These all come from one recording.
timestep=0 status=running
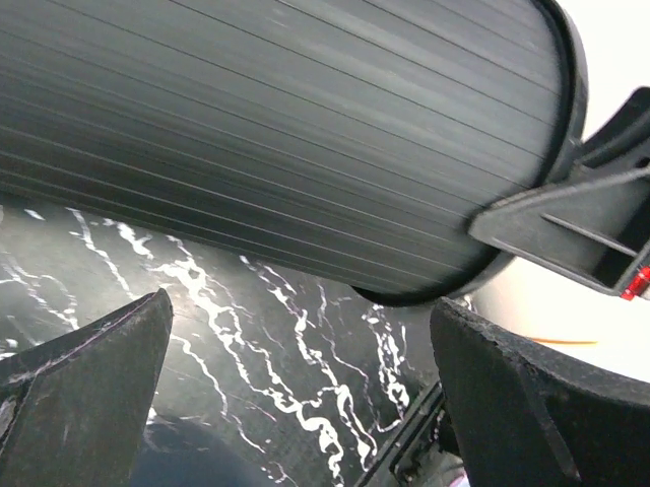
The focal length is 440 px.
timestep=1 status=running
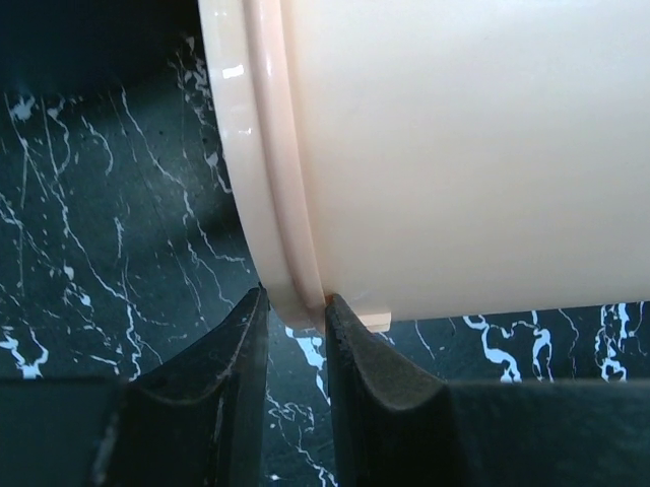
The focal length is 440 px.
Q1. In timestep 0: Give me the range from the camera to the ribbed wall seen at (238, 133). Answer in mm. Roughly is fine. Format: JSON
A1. {"estimate_mm": 173}

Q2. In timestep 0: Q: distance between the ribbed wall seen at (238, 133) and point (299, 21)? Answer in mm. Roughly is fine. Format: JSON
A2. {"estimate_mm": 47}

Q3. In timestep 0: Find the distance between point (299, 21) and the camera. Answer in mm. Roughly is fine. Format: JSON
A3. {"estimate_mm": 163}

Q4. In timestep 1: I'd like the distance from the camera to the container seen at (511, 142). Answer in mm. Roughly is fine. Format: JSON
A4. {"estimate_mm": 111}

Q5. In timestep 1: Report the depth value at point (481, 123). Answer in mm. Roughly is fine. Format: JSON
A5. {"estimate_mm": 108}

